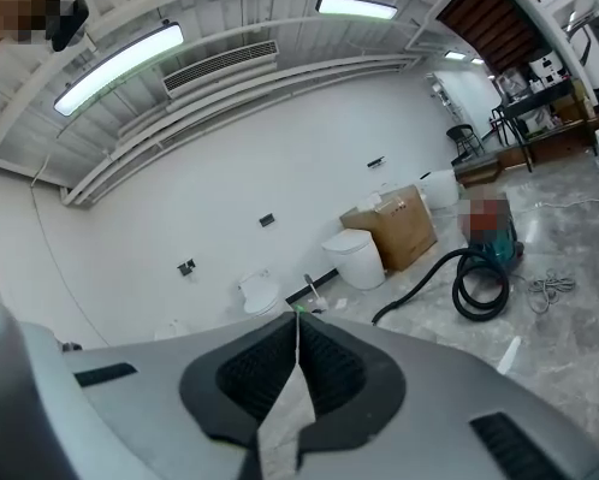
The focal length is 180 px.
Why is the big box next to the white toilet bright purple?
It isn't purple; it's brown.
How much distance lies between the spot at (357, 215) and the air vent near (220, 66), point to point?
approx 2.11 m
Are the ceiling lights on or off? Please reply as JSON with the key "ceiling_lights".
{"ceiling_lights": "on"}
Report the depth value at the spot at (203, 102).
It's roughly 1.51 m from the lens.
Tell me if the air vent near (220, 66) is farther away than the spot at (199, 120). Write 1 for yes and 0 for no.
0
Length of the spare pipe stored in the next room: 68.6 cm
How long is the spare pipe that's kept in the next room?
The spare pipe in the next room is 68.6 cm long.
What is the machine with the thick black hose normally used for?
It looks like a vacuum cleaner, which is normally used for sucking up dust and debris.
